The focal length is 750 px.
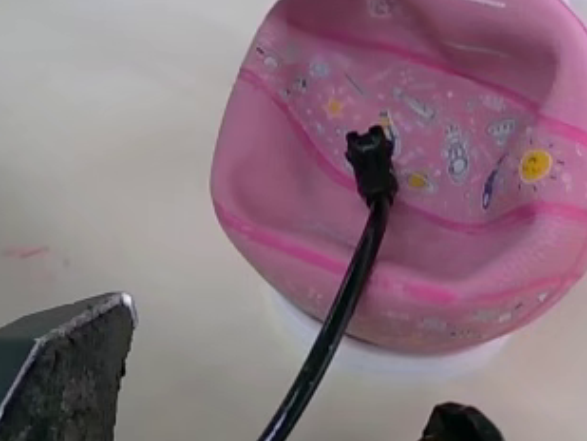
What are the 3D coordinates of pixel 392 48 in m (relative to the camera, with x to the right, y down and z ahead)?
(0.041, -0.071, 0.315)

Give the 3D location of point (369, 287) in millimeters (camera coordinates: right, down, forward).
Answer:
(27, 24, 260)

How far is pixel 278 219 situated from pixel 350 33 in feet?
0.295

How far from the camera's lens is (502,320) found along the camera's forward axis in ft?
0.856

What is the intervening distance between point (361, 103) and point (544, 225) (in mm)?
114

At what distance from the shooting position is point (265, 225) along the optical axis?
28.9 centimetres

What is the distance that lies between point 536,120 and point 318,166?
10.3 cm

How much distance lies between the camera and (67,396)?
79mm

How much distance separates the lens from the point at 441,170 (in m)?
0.299

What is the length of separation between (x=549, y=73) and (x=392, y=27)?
0.076 m

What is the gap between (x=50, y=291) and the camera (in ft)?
1.148

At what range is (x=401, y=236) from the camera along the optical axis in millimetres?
282

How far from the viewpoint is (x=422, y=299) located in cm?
25.2

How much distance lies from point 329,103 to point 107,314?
251 mm

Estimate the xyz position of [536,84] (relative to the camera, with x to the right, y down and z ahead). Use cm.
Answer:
(8.8, -4.9, 26.9)

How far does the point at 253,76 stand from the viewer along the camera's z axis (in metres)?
0.347

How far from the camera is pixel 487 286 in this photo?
0.246 metres

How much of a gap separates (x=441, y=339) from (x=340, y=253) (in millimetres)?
49
